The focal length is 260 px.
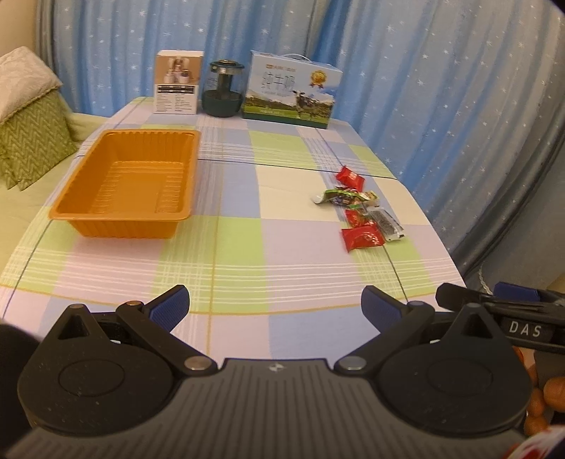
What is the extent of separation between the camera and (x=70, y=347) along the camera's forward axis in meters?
0.053

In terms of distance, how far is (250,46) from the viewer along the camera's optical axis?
880 millimetres

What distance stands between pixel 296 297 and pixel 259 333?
75mm

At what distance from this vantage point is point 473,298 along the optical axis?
0.141 meters

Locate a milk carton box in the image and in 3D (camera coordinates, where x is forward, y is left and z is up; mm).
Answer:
(291,94), at (723, -46, 387)

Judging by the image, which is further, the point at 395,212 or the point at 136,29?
the point at 136,29

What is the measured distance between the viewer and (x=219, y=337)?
0.280 metres

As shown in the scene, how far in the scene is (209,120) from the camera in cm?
70.3

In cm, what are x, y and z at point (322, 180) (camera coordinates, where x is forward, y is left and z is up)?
(57.2, -10.2, 9.5)

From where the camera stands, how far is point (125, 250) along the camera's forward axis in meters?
0.334

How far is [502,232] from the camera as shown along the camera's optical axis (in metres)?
1.038

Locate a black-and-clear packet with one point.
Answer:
[386,223]

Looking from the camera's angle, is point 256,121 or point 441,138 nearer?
point 256,121

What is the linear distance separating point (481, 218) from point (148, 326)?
4.662 feet

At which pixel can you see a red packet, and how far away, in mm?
(363, 238), 420 mm

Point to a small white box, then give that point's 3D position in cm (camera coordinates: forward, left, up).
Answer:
(177, 87), at (64.7, 28.2, 39.1)

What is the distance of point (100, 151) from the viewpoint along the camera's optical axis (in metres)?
0.416

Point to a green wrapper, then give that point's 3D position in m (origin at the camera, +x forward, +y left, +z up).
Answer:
(341, 195), at (0.499, -0.125, 0.055)

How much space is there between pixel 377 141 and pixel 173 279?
98.9 centimetres

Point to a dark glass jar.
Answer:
(222, 90)

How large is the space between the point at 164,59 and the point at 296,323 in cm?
72.1

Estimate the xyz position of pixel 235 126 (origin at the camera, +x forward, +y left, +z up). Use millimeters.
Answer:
(699, 113, 272)

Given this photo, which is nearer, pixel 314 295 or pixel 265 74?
pixel 314 295
